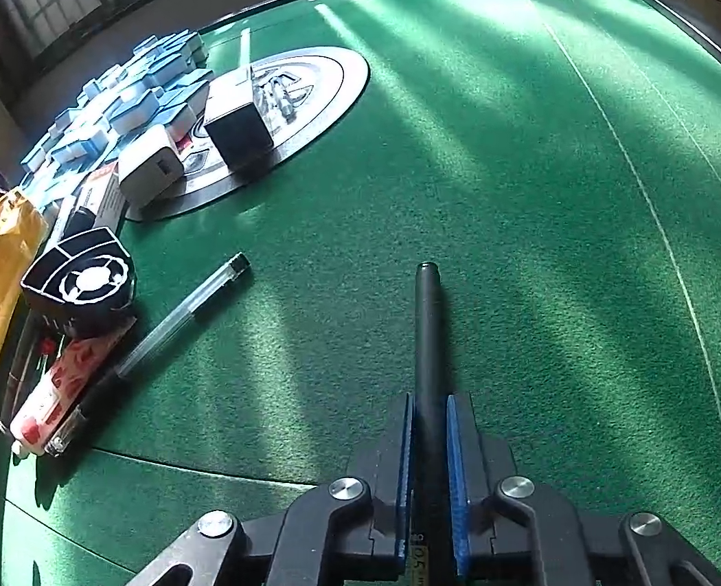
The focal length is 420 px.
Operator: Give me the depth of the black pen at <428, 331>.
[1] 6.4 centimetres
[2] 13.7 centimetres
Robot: 2
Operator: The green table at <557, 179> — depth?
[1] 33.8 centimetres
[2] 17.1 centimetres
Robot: 2
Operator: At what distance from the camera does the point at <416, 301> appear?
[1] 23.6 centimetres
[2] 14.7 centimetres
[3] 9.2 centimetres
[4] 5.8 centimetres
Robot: 2
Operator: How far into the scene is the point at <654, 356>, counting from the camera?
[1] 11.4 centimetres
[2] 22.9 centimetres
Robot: 1
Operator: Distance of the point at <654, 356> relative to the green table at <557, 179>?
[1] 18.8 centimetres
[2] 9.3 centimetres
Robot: 2
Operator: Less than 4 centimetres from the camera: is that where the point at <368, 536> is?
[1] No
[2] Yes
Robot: 1
